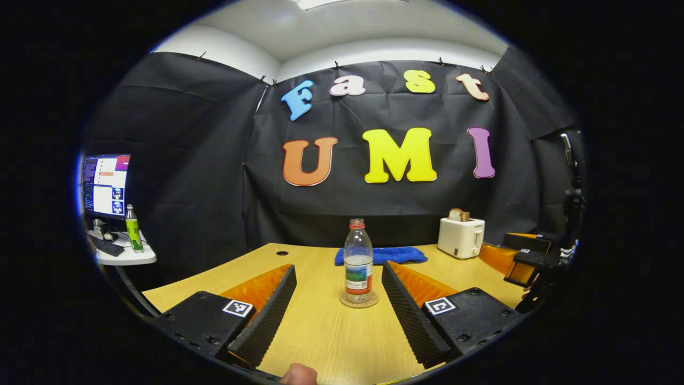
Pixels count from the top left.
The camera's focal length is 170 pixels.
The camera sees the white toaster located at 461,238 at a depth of 485 mm.
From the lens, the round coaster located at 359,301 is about 309 mm away.
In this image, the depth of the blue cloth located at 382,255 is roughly 593 mm.
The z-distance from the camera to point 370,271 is 324 mm.
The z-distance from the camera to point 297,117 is 926 mm.
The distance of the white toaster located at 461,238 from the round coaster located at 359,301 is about 443 mm.
